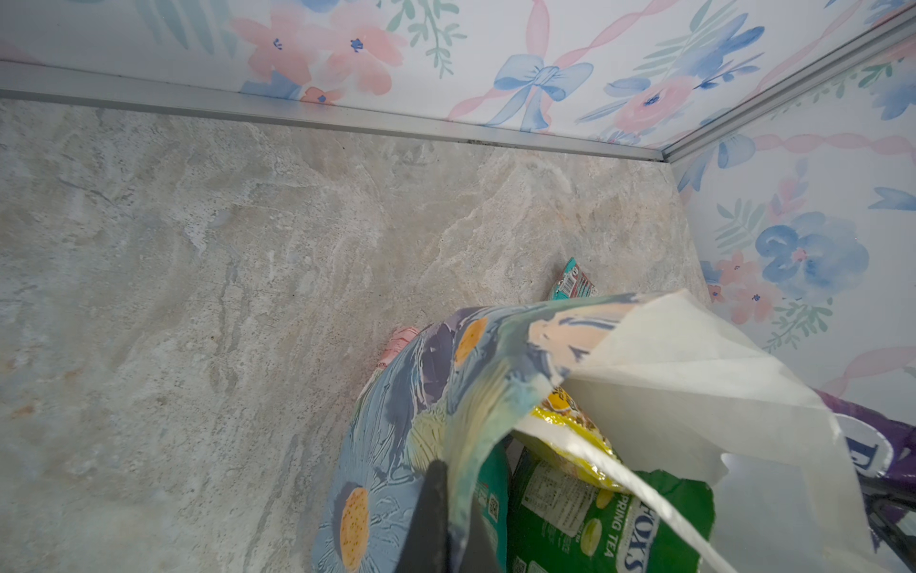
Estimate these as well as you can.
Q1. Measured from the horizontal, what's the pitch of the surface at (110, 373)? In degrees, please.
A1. 0

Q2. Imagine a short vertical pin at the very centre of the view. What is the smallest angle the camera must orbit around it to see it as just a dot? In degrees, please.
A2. 34

